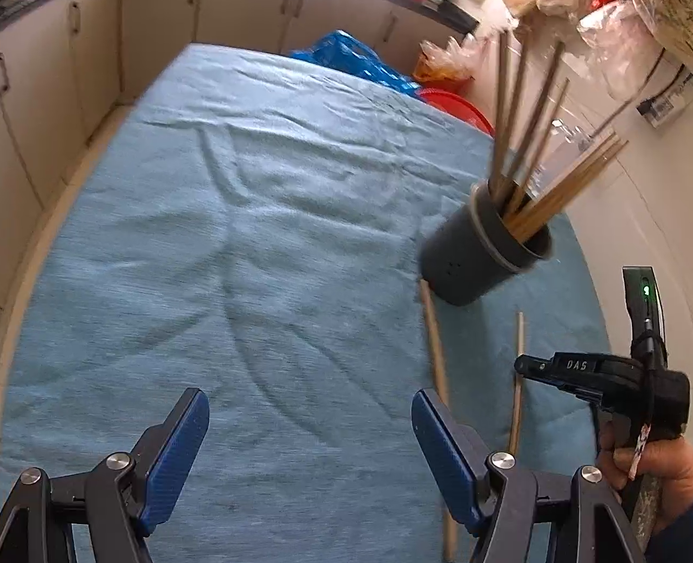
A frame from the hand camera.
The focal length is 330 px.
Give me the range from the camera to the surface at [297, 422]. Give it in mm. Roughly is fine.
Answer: Approx. 198 mm.
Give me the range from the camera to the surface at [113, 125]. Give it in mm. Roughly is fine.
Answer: Approx. 1122 mm.
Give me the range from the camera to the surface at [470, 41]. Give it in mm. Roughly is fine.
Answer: Approx. 904 mm.
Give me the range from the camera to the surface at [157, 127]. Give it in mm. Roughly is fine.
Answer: Approx. 270 mm.
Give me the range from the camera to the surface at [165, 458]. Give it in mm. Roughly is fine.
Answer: Approx. 70 mm.
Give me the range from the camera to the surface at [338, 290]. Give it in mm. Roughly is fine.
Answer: Approx. 257 mm.
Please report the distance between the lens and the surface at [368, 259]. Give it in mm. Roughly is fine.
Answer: Approx. 284 mm.
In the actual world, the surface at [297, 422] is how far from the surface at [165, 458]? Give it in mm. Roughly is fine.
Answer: Approx. 136 mm.
